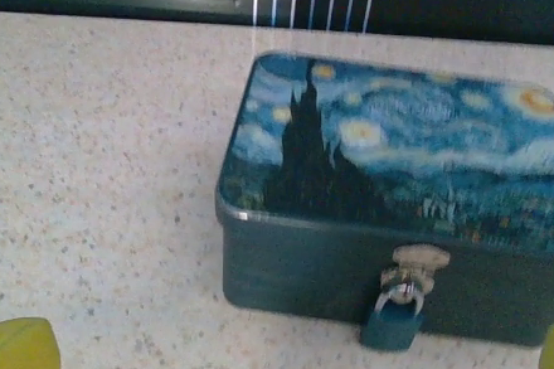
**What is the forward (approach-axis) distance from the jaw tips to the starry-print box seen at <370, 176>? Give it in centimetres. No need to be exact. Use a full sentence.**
For the fingertips to be even with the starry-print box seen at <370, 176>, the arm must advance 12cm.

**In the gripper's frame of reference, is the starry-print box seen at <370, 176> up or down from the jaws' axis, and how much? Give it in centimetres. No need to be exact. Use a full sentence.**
The up/down move of the end effector in its own frame that lines it up with the starry-print box seen at <370, 176> is 3cm down.

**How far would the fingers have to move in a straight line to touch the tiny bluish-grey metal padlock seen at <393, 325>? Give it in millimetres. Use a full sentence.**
The tiny bluish-grey metal padlock seen at <393, 325> is located 142mm from the end effector's fingertips.

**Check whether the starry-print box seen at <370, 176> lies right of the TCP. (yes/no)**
Yes.

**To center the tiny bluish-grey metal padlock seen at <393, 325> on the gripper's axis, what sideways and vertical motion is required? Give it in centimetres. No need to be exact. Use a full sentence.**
Aligning the claw with the tiny bluish-grey metal padlock seen at <393, 325> in gripper coordinates takes 4cm to the right and 9cm down.

